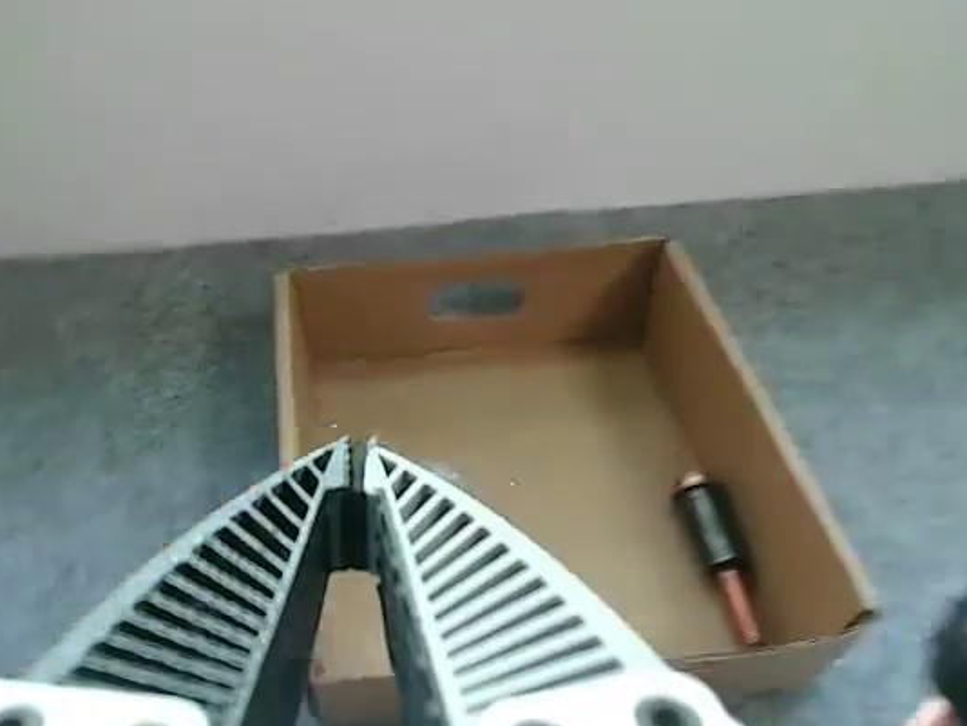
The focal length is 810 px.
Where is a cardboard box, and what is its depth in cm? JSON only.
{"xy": [569, 377], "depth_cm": 39.8}
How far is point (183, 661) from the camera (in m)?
0.08
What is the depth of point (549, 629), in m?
0.08
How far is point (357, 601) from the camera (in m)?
0.32
